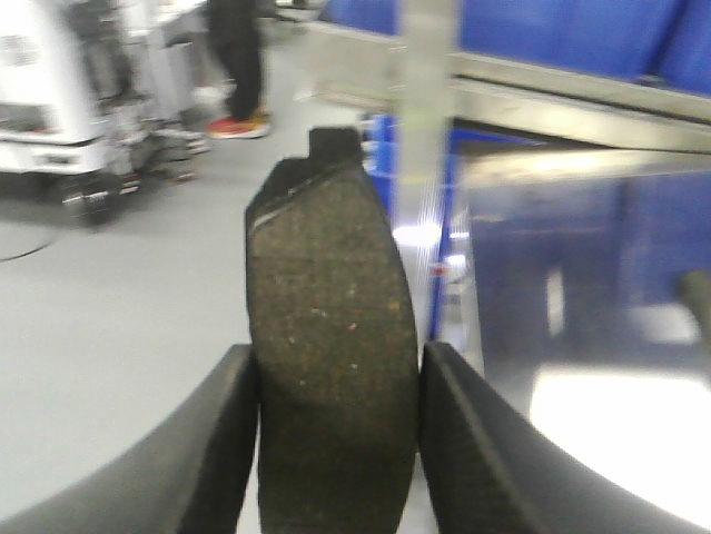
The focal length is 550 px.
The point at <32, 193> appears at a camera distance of 200.5 cm.
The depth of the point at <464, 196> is 61.2 cm.
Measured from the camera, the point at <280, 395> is 11.0 cm away.
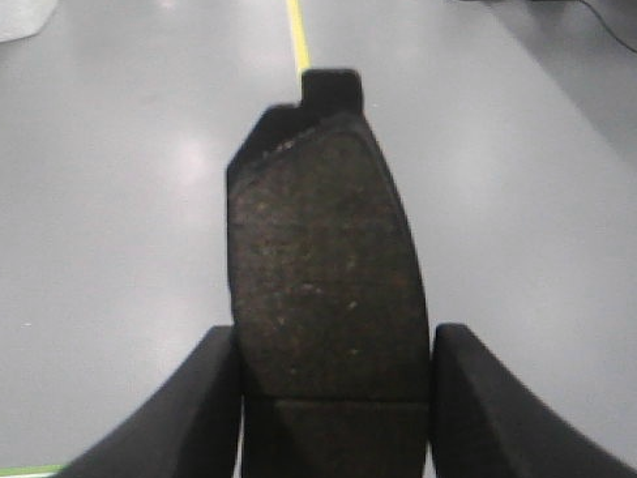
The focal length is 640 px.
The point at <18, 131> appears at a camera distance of 225.6 cm.
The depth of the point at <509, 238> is 174.6 cm.
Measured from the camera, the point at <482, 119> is 228.9 cm away.
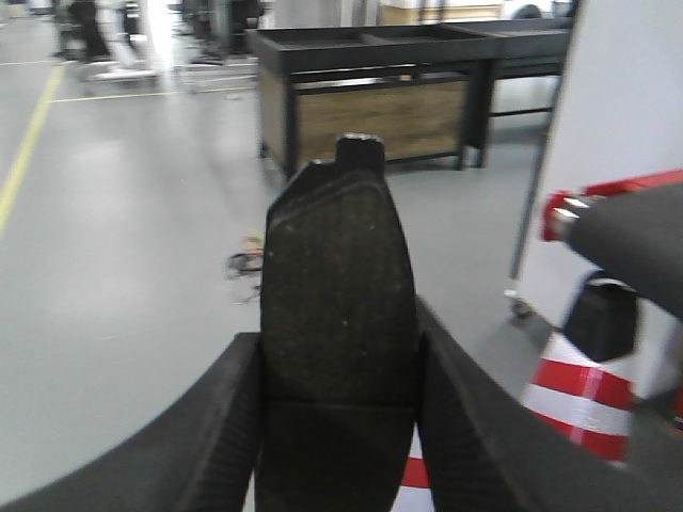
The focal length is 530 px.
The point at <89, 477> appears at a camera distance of 6.8 cm.
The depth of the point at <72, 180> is 299.8 cm.
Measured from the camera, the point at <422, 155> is 309.2 cm away.
